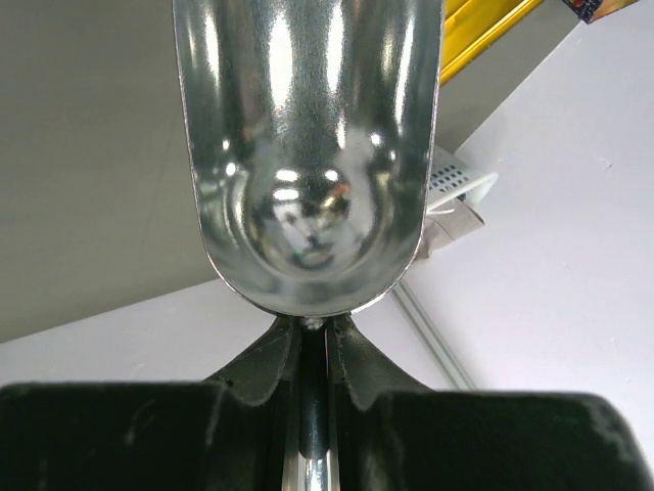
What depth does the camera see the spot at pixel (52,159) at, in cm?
27.6 centimetres
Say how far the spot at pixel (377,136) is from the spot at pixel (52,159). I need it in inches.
10.5 inches
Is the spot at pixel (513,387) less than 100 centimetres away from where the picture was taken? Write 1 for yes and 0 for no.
1
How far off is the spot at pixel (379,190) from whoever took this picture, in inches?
4.4 inches
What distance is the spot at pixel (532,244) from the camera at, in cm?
64.3 centimetres
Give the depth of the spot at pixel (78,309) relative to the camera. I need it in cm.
47.0 centimetres
